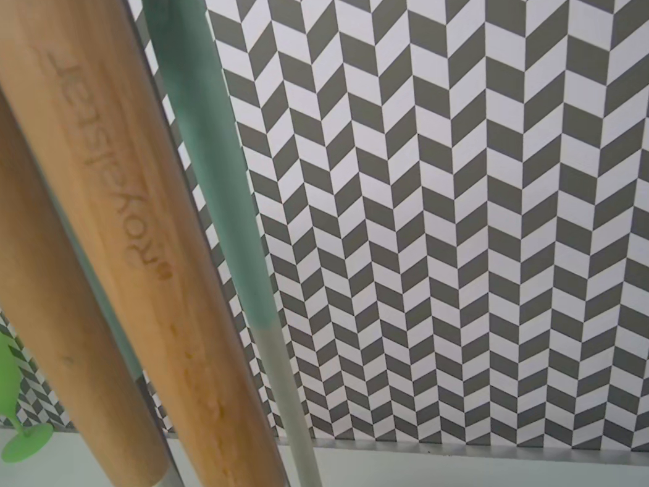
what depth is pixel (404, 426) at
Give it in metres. It's about 0.46 m away.
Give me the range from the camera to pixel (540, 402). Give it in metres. Maybe 0.43 m.
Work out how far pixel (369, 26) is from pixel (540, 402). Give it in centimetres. Looks like 35 cm.
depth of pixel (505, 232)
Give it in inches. I'd estimate 14 in.
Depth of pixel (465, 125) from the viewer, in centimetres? Pixel (465, 125) sits about 34 cm away.
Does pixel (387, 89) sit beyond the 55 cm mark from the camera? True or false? false
